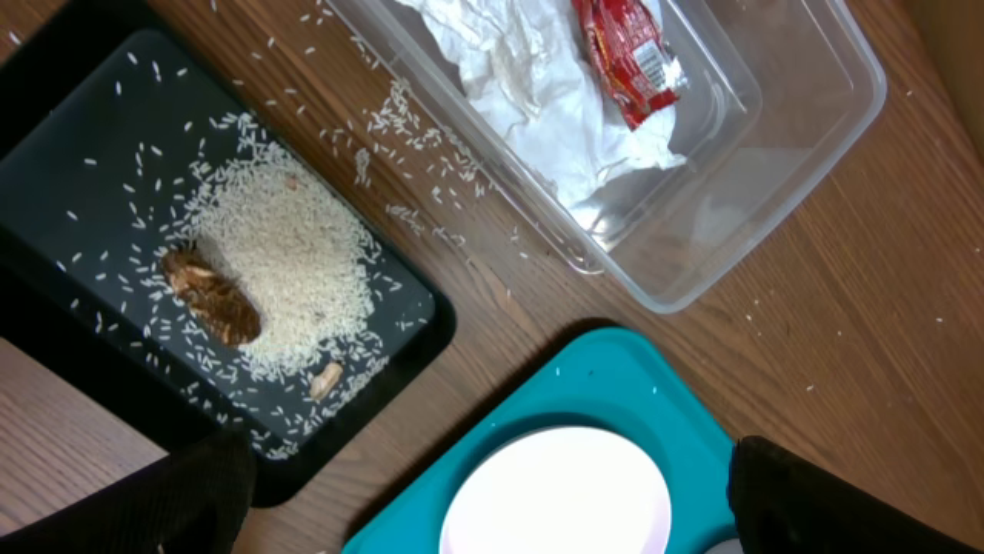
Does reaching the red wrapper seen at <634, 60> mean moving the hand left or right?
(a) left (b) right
(b) right
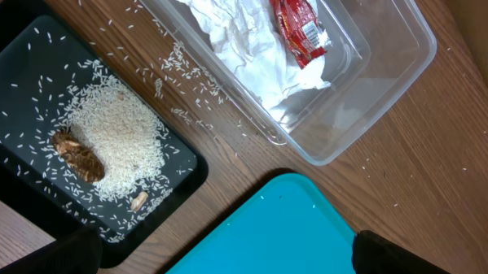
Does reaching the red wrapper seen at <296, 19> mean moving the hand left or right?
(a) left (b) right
(b) right
